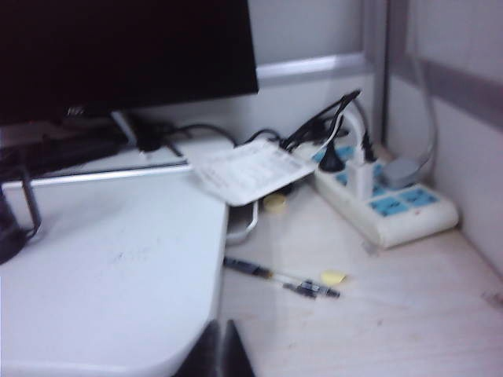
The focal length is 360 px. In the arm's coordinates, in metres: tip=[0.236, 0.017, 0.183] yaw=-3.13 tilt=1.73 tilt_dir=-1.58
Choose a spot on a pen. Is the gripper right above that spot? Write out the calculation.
Pen: at (283, 280)
Spot straight below the gripper: below the image
Gap right in the image ≈ 0.010 m
Gap up in the image ≈ 0.234 m
Image right, in the arm's axes = (cos(yaw), sin(yaw)) = (cos(-3.13), sin(-3.13)) = (-1.000, -0.012)
Image up, in the arm's axes = (-sin(yaw), cos(yaw)) = (0.012, -1.000)
Move = gap right · image right + gap up · image up = 0.010 · (-1.000, -0.012) + 0.234 · (0.012, -1.000) = (-0.007, -0.234) m
Goal = tip + move = (0.236, 0.017) + (-0.007, -0.234) = (0.229, -0.217) m
Distance to move = √((-0.007)² + (-0.234)²) = 0.234 m
Lined up (within 0.02 m)? 0.234 ≥ 0.02, so no
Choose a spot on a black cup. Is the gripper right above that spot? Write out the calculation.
Black cup: at (12, 227)
Spot straight below the gripper: below the image
Gap right in the image ≈ -0.262 m
Gap up in the image ≈ 0.248 m
Image right, in the arm's axes = (cos(yaw), sin(yaw)) = (cos(-3.13), sin(-3.13)) = (-1.000, -0.012)
Image up, in the arm's axes = (-sin(yaw), cos(yaw)) = (0.012, -1.000)
Move = gap right · image right + gap up · image up = -0.262 · (-1.000, -0.012) + 0.248 · (0.012, -1.000) = (0.265, -0.245) m
Goal = tip + move = (0.236, 0.017) + (0.265, -0.245) = (0.501, -0.228) m
Distance to move = √(0.265² + (-0.245)²) = 0.361 m
Lined up (within 0.02 m)? 0.361 ≥ 0.02, so no
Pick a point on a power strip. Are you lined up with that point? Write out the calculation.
Power strip: at (389, 199)
Spot straight below the gripper: below the image
Gap right in the image ≈ 0.145 m
Gap up in the image ≈ 0.316 m
Image right, in the arm's axes = (cos(yaw), sin(yaw)) = (cos(-3.13), sin(-3.13)) = (-1.000, -0.012)
Image up, in the arm's axes = (-sin(yaw), cos(yaw)) = (0.012, -1.000)
Move = gap right · image right + gap up · image up = 0.145 · (-1.000, -0.012) + 0.316 · (0.012, -1.000) = (-0.141, -0.318) m
Goal = tip + move = (0.236, 0.017) + (-0.141, -0.318) = (0.095, -0.301) m
Distance to move = √((-0.141)² + (-0.318)²) = 0.348 m
Lined up (within 0.02 m)? 0.348 ≥ 0.02, so no
